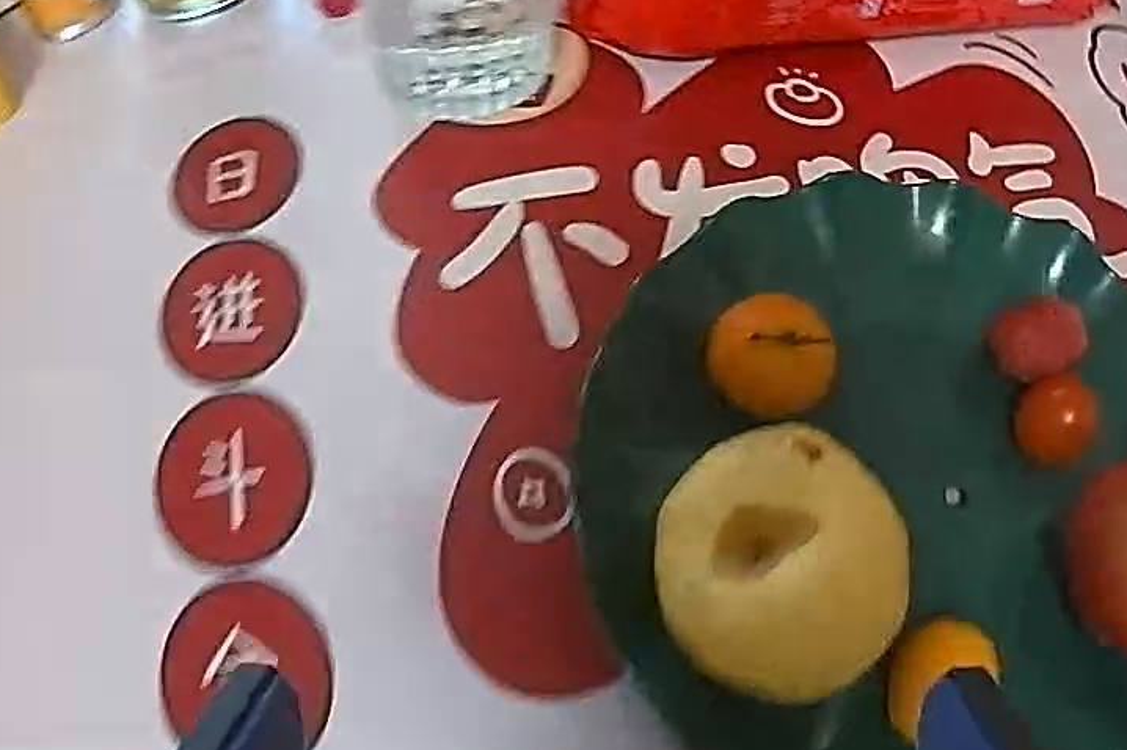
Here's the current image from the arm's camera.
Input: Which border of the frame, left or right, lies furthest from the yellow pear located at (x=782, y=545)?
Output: left
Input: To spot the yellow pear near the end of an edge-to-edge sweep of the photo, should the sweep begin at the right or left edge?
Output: left
